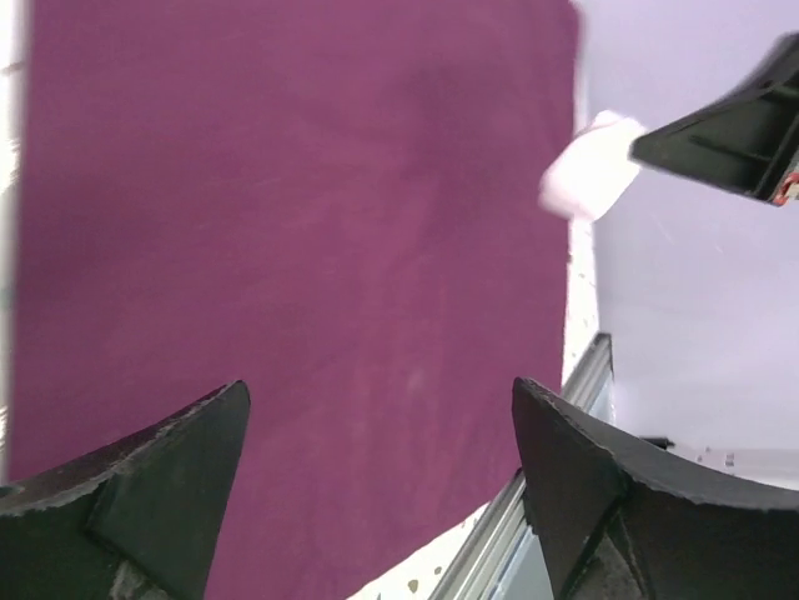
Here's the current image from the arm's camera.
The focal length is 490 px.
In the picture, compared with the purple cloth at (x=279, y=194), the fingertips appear lower.
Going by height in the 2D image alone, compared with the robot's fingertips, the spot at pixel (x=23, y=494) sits lower.
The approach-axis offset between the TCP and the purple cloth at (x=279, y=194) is 5.8 in.
